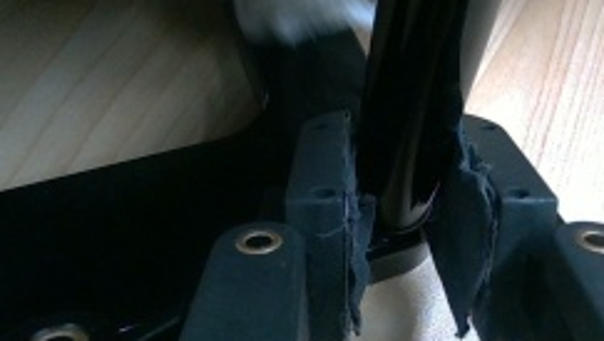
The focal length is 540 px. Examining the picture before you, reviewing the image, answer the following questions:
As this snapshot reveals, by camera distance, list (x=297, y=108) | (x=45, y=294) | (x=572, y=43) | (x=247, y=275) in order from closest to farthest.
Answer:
(x=247, y=275) < (x=45, y=294) < (x=297, y=108) < (x=572, y=43)

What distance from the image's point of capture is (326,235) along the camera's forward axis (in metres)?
0.079

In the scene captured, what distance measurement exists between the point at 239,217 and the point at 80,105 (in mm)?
65

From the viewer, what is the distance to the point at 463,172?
0.287ft

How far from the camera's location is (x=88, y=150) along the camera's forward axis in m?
0.139

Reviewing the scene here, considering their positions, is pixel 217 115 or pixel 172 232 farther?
pixel 217 115

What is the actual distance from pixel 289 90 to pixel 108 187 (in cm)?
4.7

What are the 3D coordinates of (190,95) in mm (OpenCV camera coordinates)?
(-29, -20, 148)

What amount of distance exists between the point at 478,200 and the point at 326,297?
0.092ft

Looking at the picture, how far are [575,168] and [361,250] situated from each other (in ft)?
0.252

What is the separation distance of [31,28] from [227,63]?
0.186 ft

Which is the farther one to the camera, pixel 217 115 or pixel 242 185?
pixel 217 115

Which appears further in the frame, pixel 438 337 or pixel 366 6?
pixel 366 6

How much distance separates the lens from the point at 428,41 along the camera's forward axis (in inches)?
2.87

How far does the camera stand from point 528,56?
156 mm

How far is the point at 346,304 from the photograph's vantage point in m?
0.084

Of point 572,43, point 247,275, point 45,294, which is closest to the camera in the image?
point 247,275

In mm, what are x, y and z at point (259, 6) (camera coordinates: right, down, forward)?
(-11, -44, 146)

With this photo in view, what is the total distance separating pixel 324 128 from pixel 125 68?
0.253 ft

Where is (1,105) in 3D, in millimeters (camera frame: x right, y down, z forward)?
(-76, -16, 146)

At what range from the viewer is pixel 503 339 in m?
0.083

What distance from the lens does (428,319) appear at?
0.374ft

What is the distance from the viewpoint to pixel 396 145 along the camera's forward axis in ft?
0.289
